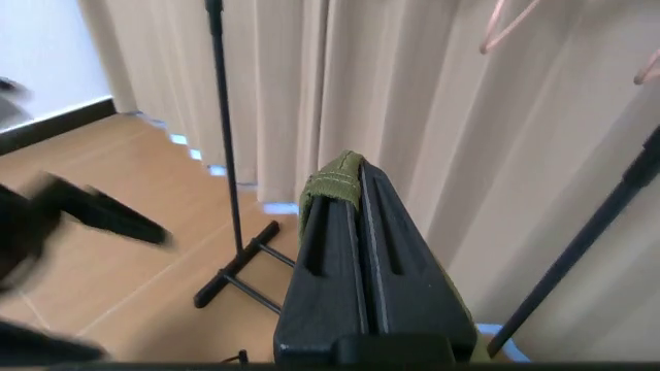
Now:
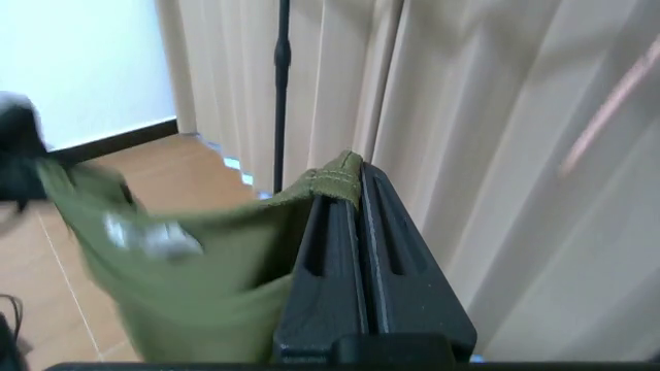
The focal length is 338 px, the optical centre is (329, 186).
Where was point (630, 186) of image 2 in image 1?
[555, 108]
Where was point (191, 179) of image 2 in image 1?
[138, 159]
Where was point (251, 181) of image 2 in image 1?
[199, 156]
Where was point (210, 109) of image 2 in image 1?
[149, 81]
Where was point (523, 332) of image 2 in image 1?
[476, 262]
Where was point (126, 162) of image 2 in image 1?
[63, 148]
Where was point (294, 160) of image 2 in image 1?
[245, 125]
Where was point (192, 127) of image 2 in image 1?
[131, 105]
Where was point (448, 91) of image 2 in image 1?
[389, 34]
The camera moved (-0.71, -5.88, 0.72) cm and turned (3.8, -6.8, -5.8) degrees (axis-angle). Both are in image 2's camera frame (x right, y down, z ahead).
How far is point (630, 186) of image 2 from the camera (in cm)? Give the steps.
In image 1: (555, 108)
Lens distortion: small
With the camera's turn undone = (555, 108) rotated by (-3.8, 6.8, 5.8) degrees = (622, 152)
Disparity in y = 152 - 186 = -34 px
Pixels from centre = 152 - 186 = -34 px
Depth = (focal length * move down - pixels from centre * move ahead) / disparity = (338 * (-5.88) - (-34) * 0.72) / (-34) = (-1987.44 - (-24.48)) / (-34) = -1962.96 / (-34) = 57.7 cm
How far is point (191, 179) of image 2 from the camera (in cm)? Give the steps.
In image 1: (138, 159)
Lens distortion: small
With the camera's turn undone = (138, 159) rotated by (-3.8, 6.8, 5.8) degrees = (191, 166)
Disparity in y = 166 - 179 = -13 px
Pixels from centre = 166 - 186 = -20 px
Depth = (focal length * move down - pixels from centre * move ahead) / disparity = (338 * (-5.88) - (-20) * 0.72) / (-13) = (-1987.44 - (-14.4)) / (-13) = -1973.04 / (-13) = 151.8 cm
